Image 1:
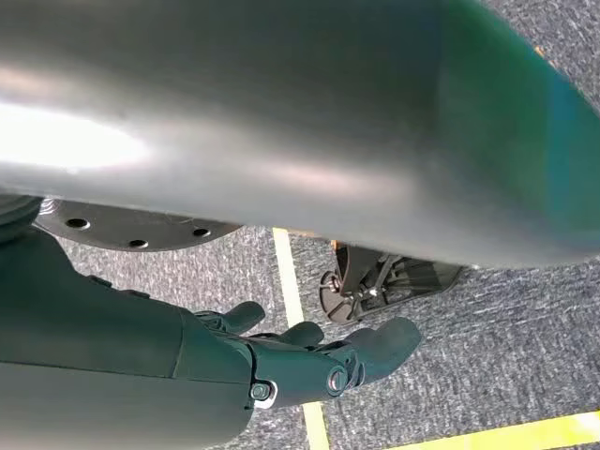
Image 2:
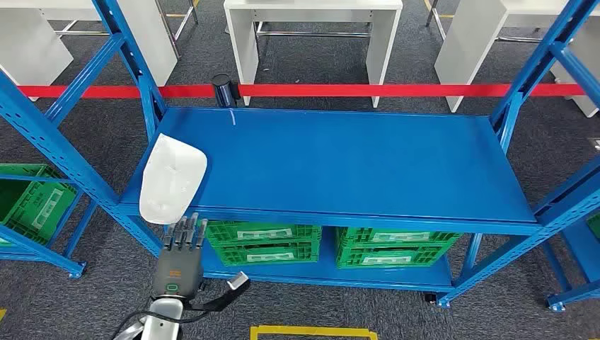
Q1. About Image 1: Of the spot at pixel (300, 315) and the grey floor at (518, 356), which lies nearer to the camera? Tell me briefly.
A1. The grey floor at (518, 356) is the nearer one.

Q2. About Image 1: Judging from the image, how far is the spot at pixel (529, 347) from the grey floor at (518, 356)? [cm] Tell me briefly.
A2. Around 2.1 cm.

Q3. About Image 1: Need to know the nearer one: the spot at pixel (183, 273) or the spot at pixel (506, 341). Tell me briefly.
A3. The spot at pixel (506, 341), by the look of it.

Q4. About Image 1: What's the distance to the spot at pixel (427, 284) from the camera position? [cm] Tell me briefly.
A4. 71.3 cm or so.

